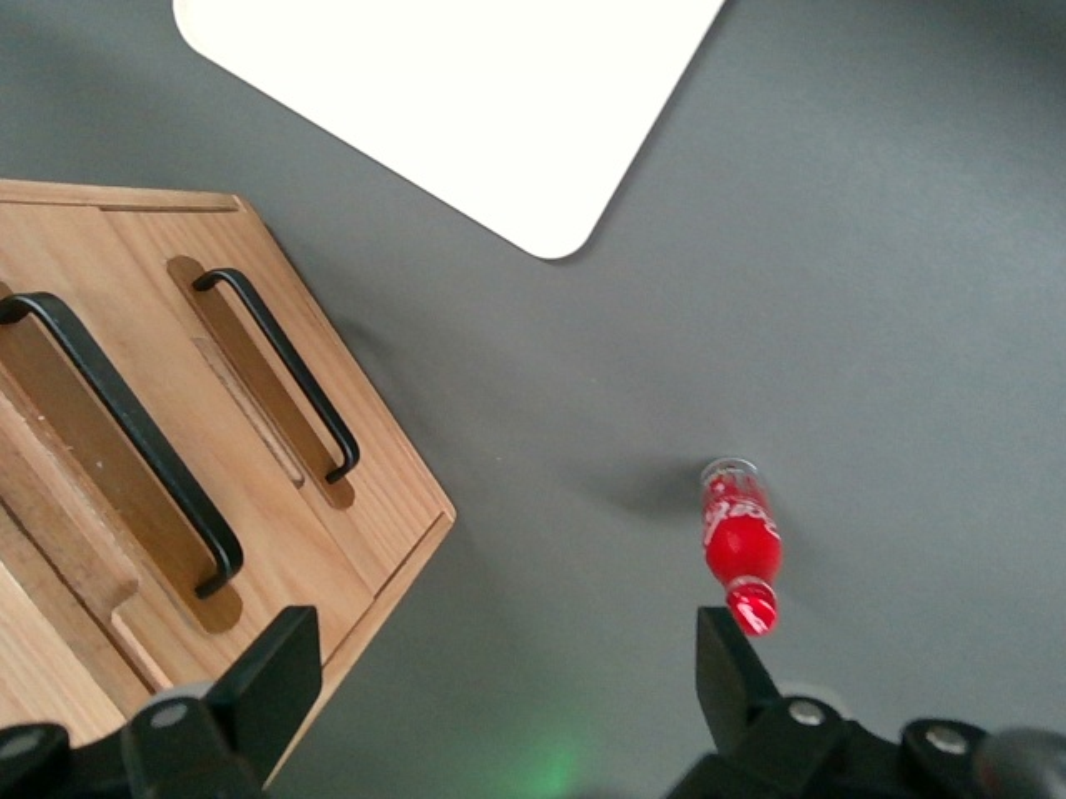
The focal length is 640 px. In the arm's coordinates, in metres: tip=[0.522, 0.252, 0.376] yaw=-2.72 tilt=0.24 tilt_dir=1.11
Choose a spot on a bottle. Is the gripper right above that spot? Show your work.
Bottle: pixel (742, 541)
Spot straight below the gripper: (617, 334)
Gap right in the picture: about 0.091 m
Gap up in the picture: about -0.114 m
Picture right, in the arm's axes = (cos(yaw), sin(yaw)) = (cos(-2.72), sin(-2.72)) = (-0.912, -0.409)
Picture up, in the arm's axes = (-sin(yaw), cos(yaw)) = (0.409, -0.912)
Move = gap right * picture right + gap up * picture up = 0.091 * (-0.912, -0.409) + (-0.114) * (0.409, -0.912) = (-0.130, 0.067) m
Target = tip + move = (0.522, 0.252) + (-0.130, 0.067) = (0.392, 0.319) m
Length of the move = sqrt((-0.130)^2 + 0.067^2) = 0.146 m
Lined up (within 0.02 m)? 0.146 >= 0.02, so no
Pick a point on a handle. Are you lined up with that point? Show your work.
Handle: pixel (45, 307)
Spot straight below the gripper: (617, 334)
Gap right in the picture: about -0.244 m
Gap up in the picture: about 0.060 m
Picture right, in the arm's axes = (cos(yaw), sin(yaw)) = (cos(-2.72), sin(-2.72)) = (-0.912, -0.409)
Picture up, in the arm's axes = (-sin(yaw), cos(yaw)) = (0.409, -0.912)
Move = gap right * picture right + gap up * picture up = -0.244 * (-0.912, -0.409) + 0.060 * (0.409, -0.912) = (0.247, 0.045) m
Target = tip + move = (0.522, 0.252) + (0.247, 0.045) = (0.769, 0.297) m
Length of the move = sqrt(0.247^2 + 0.045^2) = 0.251 m
Lined up (within 0.02 m)? 0.251 >= 0.02, so no
